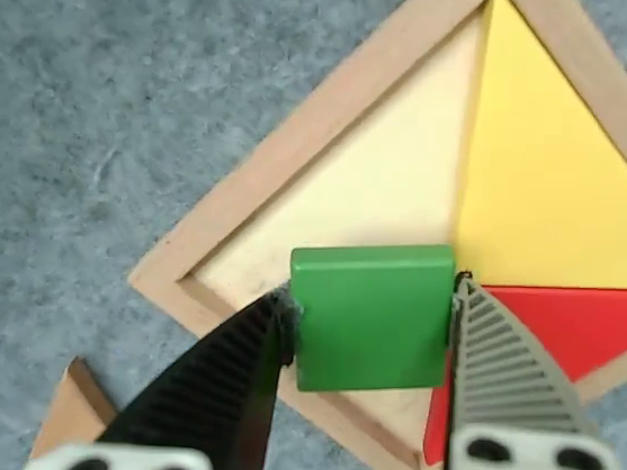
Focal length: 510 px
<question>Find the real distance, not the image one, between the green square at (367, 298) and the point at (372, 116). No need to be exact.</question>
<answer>approximately 43 millimeters</answer>
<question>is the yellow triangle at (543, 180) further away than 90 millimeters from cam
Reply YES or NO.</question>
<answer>YES</answer>
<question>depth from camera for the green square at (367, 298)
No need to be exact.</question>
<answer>approximately 118 millimeters</answer>
